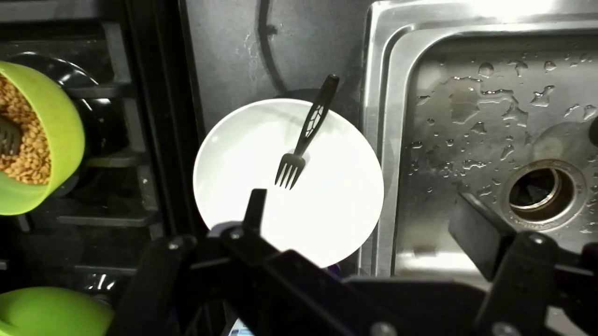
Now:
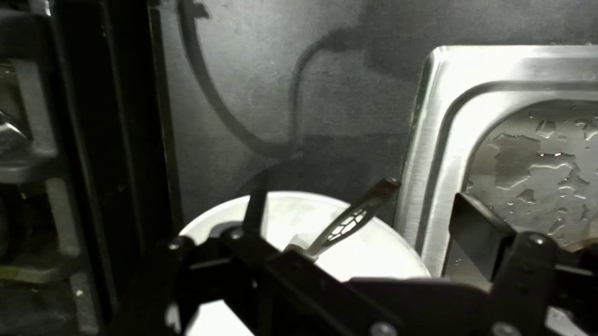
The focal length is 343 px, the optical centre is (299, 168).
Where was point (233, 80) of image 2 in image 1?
[236, 39]
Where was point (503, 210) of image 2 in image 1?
[461, 142]
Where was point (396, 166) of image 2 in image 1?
[356, 92]
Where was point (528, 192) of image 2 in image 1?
[479, 124]
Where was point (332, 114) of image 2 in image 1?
[307, 58]
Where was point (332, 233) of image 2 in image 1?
[307, 129]
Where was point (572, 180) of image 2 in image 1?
[513, 111]
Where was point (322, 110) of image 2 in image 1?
[300, 55]
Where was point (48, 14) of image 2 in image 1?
out of view
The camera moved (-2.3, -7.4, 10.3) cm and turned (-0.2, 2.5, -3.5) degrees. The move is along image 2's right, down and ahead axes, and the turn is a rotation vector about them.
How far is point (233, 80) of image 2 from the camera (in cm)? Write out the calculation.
Same point in image 1: (236, 39)
Lens distortion: small
With the camera's turn undone = (236, 39) rotated by (0.2, -2.5, 3.5) degrees = (228, 32)
Parallax in y = 32 - 80 = -48 px
Pixels from centre = 32 - 168 = -136 px
Depth = (focal length × move down - pixels from centre × move ahead) / parallax = (343 × (-7.4) - (-136) × 10.3) / (-48) = (-2538.2 - (-1400.8)) / (-48) = -1137.4 / (-48) = 23.7 cm
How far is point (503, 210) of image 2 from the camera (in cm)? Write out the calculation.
Same point in image 1: (461, 142)
Lens distortion: small
With the camera's turn undone = (461, 142) rotated by (0.2, -2.5, 3.5) degrees = (444, 151)
Parallax in x = 444 - 503 = -59 px
Pixels from centre = 444 - 299 = 145 px
Depth = (focal length × move right - pixels from centre × move ahead) / parallax = (343 × (-2.3) - 145 × 10.3) / (-59) = (-788.9 - 1493.5) / (-59) = -2282.4 / (-59) = 38.7 cm
